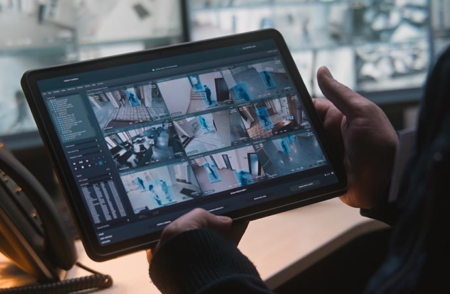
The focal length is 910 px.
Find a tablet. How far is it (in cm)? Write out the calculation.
Pixel: (180, 136)
Endpoints: (45, 144), (324, 131)
Apparent size = √((324 - 45)² + (144 - 131)²) = 279 px
Real size ≈ 29.5 cm
Depth = focal length · real size / apparent size = 910 · 29.5 / 279 = 96.2 cm
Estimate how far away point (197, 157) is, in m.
0.954
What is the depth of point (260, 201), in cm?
96.0
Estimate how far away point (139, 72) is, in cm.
96.8
